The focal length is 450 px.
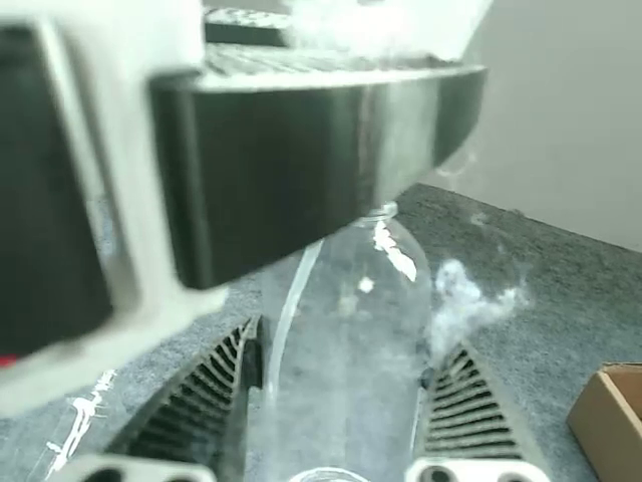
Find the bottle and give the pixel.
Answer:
(351,301)

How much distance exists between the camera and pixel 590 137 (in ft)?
1.248

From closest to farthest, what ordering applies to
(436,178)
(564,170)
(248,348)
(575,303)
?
1. (248,348)
2. (575,303)
3. (564,170)
4. (436,178)

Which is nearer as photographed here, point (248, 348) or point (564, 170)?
point (248, 348)

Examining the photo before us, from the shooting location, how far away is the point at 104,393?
22.4 centimetres

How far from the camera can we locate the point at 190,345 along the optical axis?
0.835 ft

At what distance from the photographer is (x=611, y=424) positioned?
21.3 centimetres

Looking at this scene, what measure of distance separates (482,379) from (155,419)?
62 millimetres

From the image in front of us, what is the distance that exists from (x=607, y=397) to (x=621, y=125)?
24.8 cm

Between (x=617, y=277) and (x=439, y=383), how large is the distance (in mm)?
349

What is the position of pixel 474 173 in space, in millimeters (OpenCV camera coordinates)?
(137, -66, 436)

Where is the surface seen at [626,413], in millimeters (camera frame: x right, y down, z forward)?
(134, 78, 205)

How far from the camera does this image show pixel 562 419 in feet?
0.813

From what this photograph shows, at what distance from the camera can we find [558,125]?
0.386m

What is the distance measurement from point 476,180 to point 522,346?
0.196m

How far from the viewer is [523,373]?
271 millimetres

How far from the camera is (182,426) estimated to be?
0.290 ft

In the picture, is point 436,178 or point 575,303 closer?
point 575,303
